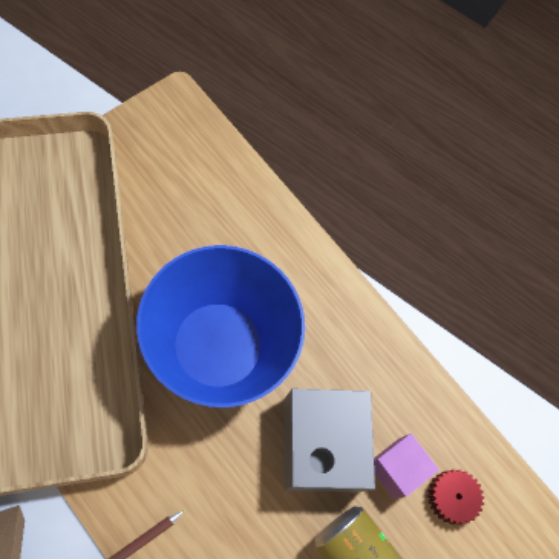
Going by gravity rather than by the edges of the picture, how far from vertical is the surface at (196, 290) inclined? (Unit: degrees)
24 deg.
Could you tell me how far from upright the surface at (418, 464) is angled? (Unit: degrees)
90 deg.
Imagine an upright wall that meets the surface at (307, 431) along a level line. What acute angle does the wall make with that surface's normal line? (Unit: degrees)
0 deg.
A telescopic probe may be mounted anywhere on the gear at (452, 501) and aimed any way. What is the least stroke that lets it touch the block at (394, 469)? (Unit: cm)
0.8 centimetres.
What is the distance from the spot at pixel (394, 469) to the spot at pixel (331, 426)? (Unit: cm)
6.7 centimetres.
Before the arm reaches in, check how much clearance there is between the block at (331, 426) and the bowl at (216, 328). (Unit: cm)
1.5 centimetres.
